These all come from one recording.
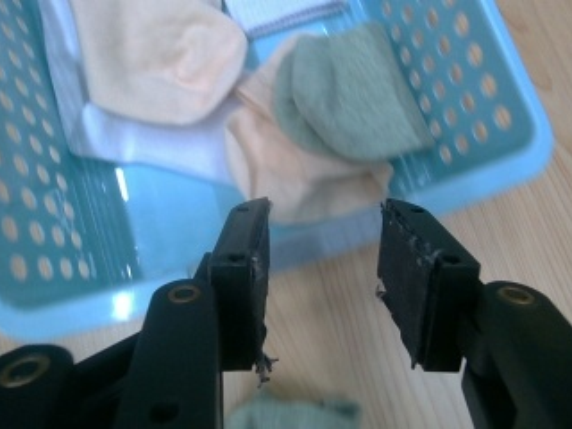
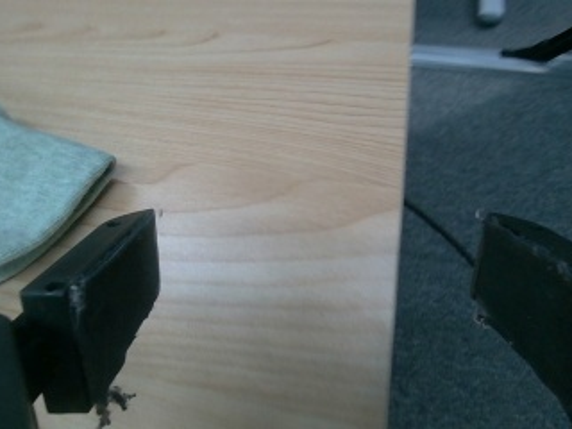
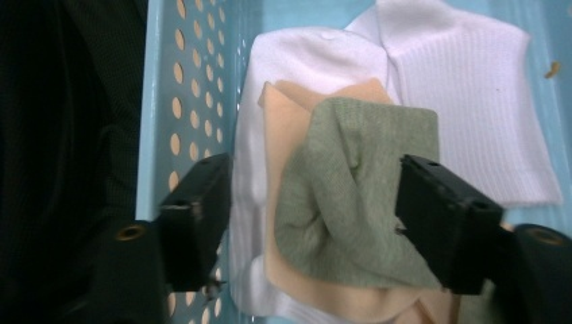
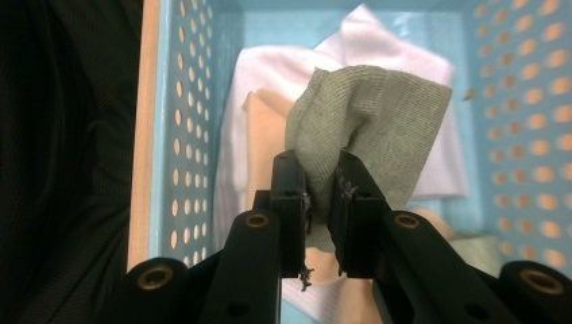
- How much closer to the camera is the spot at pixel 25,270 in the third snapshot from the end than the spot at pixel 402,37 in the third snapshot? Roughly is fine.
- 1 inch.
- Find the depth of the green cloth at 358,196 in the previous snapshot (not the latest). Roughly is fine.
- 5 inches.
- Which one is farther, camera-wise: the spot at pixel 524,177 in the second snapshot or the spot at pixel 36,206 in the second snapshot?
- The spot at pixel 524,177 in the second snapshot.
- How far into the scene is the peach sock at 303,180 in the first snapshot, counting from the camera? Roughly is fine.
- 8 inches.
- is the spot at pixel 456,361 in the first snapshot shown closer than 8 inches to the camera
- Yes.
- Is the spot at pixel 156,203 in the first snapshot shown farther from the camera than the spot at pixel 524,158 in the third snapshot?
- Yes.
